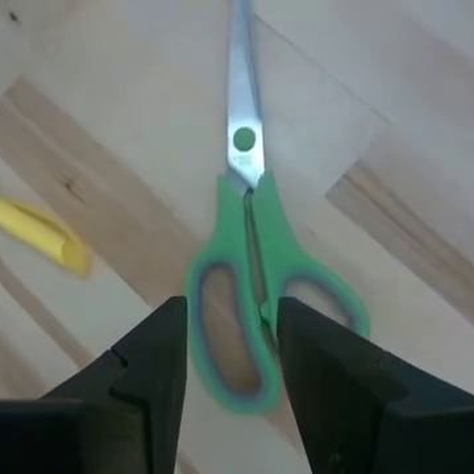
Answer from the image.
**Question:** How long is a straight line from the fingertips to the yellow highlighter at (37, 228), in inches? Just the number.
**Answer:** 4.9

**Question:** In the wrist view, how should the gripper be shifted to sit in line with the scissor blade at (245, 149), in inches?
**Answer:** right by 0.6, up by 1.0

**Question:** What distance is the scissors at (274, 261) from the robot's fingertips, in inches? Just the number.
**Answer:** 3.2

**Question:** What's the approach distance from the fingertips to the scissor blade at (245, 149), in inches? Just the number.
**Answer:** 4.0

